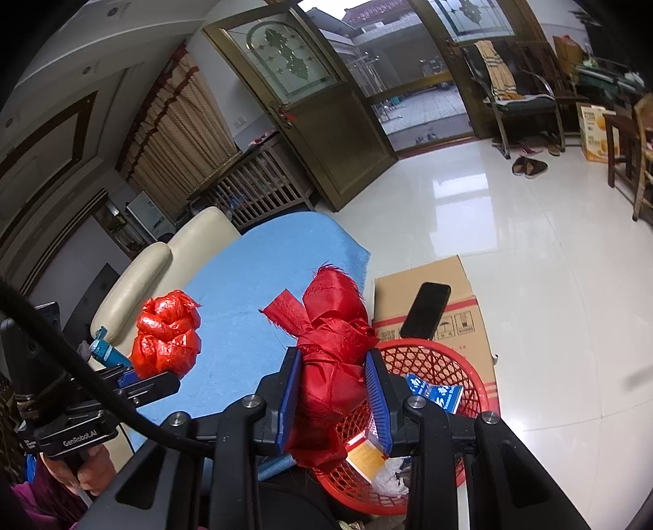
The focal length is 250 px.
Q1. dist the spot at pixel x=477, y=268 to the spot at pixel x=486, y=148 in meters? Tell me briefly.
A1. Somewhere around 1.483 metres.

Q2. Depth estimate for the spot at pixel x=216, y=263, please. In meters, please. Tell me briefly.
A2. Depth: 0.896 metres.

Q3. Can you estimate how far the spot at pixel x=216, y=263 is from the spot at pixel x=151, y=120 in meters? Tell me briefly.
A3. Roughly 3.421 metres.

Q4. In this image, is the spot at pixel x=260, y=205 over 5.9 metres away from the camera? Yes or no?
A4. no

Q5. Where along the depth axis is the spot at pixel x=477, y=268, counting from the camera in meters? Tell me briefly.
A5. Around 1.001 metres.

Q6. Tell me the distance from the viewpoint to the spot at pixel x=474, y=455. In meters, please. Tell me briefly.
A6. The spot at pixel x=474, y=455 sits about 0.062 metres away.

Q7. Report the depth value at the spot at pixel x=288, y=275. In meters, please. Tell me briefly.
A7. Depth: 0.538 metres.

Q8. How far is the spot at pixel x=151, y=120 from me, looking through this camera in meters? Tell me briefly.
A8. 2.294 metres or so.

